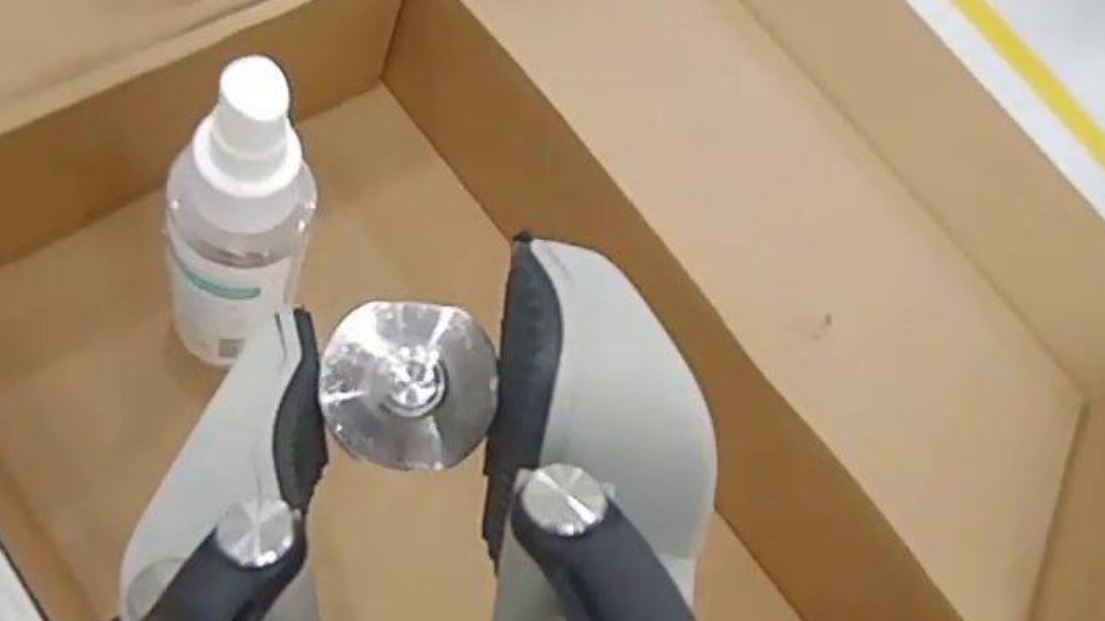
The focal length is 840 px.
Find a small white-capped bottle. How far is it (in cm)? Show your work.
Position in the image: (236, 233)
Edges: (164, 193), (310, 228)
Size in pixels = sqrt((310 - 164)**2 + (228 - 193)**2) = 150 px
Real size ~ 3.7 cm
Depth = focal length * real size / size in pixels = 840 * 3.7 / 150 = 20.7 cm
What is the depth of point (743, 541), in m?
0.32
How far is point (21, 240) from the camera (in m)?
0.28
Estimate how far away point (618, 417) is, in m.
0.10
